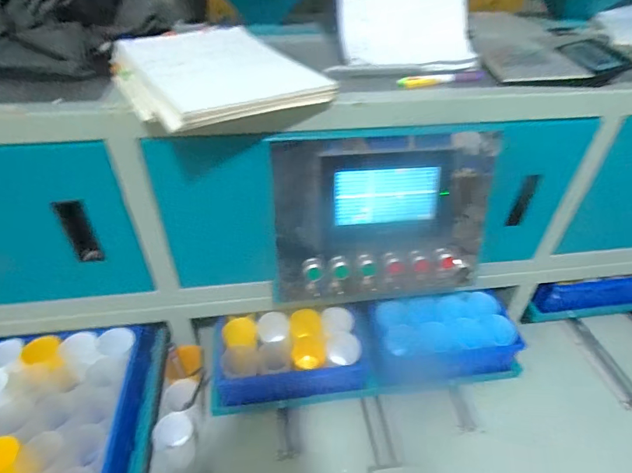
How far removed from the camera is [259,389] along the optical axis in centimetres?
74.1

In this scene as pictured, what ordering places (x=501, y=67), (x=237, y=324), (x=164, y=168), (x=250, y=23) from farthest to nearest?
(x=250, y=23)
(x=237, y=324)
(x=501, y=67)
(x=164, y=168)

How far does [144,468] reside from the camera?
0.693m

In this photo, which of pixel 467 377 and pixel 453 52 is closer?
pixel 453 52

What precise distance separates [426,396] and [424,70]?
0.621m

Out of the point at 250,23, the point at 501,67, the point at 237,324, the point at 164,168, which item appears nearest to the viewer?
the point at 164,168

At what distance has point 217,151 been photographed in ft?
1.929

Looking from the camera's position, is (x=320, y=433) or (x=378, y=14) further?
(x=320, y=433)

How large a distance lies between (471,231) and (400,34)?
0.359 metres

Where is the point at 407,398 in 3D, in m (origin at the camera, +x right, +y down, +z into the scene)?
(0.189, 0.332, 0.822)

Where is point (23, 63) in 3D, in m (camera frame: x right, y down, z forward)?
(-0.456, -0.270, 0.624)

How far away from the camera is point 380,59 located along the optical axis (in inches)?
27.03

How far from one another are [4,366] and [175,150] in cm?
52.8

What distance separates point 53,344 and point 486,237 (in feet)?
2.696

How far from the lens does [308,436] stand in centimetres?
77.0

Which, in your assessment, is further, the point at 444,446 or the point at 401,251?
the point at 444,446

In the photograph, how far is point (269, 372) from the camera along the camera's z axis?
0.743 meters

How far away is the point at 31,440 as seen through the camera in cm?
60.4

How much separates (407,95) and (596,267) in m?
0.626

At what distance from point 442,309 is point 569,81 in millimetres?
459

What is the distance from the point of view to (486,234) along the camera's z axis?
2.245 ft

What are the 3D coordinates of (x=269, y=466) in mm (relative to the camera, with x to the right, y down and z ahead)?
(-87, 425, 738)

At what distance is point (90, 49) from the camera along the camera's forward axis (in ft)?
2.267
